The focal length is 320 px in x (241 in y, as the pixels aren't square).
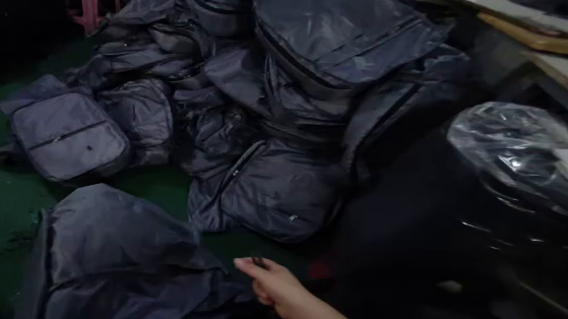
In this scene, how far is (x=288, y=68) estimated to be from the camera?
3.242ft

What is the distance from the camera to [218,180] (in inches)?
47.85

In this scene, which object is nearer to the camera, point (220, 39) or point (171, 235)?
point (171, 235)

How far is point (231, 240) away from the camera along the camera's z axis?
1021mm

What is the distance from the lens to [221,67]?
1.11 m

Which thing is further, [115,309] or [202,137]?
[202,137]

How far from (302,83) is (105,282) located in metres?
0.88

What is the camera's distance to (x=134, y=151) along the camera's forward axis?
3.606 feet

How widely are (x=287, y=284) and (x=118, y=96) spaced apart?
1203 mm

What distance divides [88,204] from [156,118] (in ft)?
2.70

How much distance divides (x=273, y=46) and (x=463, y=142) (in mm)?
555

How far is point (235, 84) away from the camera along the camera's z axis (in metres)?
1.09

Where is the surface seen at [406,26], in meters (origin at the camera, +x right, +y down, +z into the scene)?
(0.301, -0.467, 1.014)

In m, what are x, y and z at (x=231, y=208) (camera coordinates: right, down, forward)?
(-0.178, 0.229, 1.134)

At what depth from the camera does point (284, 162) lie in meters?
1.19

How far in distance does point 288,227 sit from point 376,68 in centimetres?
66.4

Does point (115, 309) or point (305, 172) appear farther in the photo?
point (305, 172)

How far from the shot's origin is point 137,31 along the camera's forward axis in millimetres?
1353

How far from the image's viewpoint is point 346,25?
1.00 meters

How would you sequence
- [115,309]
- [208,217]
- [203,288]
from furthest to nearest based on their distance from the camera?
[208,217] > [203,288] > [115,309]

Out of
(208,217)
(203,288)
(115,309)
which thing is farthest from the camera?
(208,217)

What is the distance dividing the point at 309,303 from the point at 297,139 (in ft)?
2.75

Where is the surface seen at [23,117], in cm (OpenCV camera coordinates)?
(-93.1, -21.2, 95.5)
